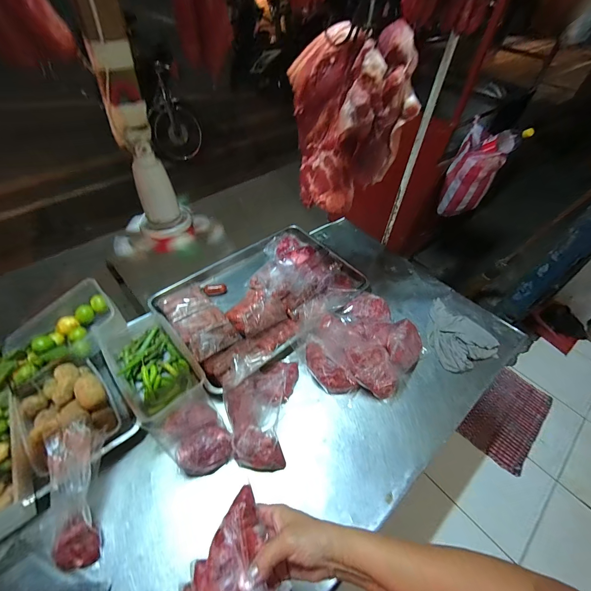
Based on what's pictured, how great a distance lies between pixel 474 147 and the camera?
1.373 m

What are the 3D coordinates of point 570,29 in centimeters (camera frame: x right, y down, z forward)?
(133.0, -128.8, 144.7)

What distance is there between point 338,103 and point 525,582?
0.779m

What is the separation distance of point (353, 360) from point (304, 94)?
0.605 metres

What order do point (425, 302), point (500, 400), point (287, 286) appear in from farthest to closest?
point (500, 400) → point (425, 302) → point (287, 286)

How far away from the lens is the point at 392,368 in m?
0.729

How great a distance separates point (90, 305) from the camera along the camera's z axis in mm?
763

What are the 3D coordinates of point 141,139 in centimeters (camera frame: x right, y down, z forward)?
(-20.7, -20.9, 40.2)

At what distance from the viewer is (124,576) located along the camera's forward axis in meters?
0.517

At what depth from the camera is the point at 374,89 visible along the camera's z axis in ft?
1.710

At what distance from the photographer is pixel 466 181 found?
1362 millimetres

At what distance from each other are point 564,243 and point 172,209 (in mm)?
1516

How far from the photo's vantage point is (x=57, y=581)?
1.643 feet

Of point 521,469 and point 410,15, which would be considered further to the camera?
point 521,469

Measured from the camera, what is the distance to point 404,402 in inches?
29.06

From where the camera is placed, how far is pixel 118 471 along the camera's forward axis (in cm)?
61.8

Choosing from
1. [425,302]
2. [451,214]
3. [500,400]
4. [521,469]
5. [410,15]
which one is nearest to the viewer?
[410,15]

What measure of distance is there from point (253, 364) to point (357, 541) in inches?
16.22

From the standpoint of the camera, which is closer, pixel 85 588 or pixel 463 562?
pixel 463 562

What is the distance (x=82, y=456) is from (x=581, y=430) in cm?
184.8

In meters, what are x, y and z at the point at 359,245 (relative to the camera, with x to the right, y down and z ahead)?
(0.234, -0.181, 1.089)

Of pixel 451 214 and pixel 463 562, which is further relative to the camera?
pixel 451 214
